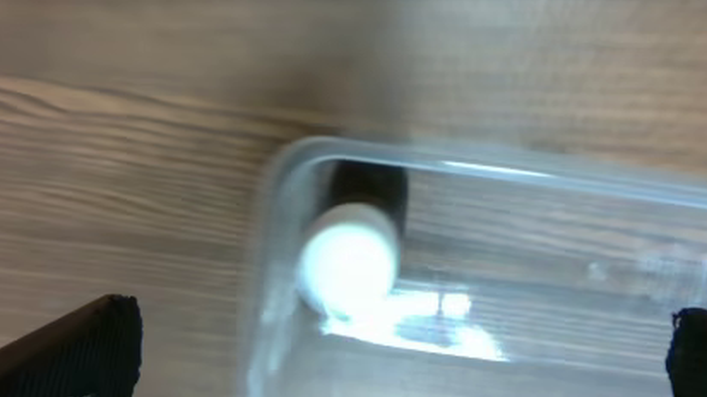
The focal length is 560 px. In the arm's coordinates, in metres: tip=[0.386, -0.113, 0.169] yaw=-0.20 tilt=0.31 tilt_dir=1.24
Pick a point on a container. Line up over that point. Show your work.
Container: at (565, 248)
Where the gripper would land: (388, 208)
Offset right in the picture ≈ 0.094 m
Offset up in the picture ≈ -0.054 m
Picture right, in the arm's axes = (cos(yaw), sin(yaw)) = (cos(-0.20), sin(-0.20)) = (0.980, -0.199)
Picture up, in the arm's axes = (-sin(yaw), cos(yaw)) = (0.199, 0.980)
Move = offset right * picture right + offset up * picture up = 0.094 * (0.980, -0.199) + (-0.054) * (0.199, 0.980) = (0.081, -0.072) m
Target = tip + move = (0.386, -0.113) + (0.081, -0.072) = (0.467, -0.185) m
Length of the move = sqrt(0.081^2 + (-0.072)^2) = 0.108 m
Lined up before the move (within 0.02 m)? 0.108 >= 0.02, so no
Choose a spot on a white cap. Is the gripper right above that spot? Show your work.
White cap: at (350, 259)
Where the gripper would land: (388, 208)
Offset right in the picture ≈ -0.011 m
Offset up in the picture ≈ -0.015 m
Picture right, in the arm's axes = (cos(yaw), sin(yaw)) = (cos(-0.20), sin(-0.20)) = (0.980, -0.199)
Picture up, in the arm's axes = (-sin(yaw), cos(yaw)) = (0.199, 0.980)
Move = offset right * picture right + offset up * picture up = -0.011 * (0.980, -0.199) + (-0.015) * (0.199, 0.980) = (-0.014, -0.013) m
Target = tip + move = (0.386, -0.113) + (-0.014, -0.013) = (0.372, -0.126) m
Length of the move = sqrt((-0.014)^2 + (-0.013)^2) = 0.019 m
Lined up (within 0.02 m)? 0.019 < 0.02, so yes
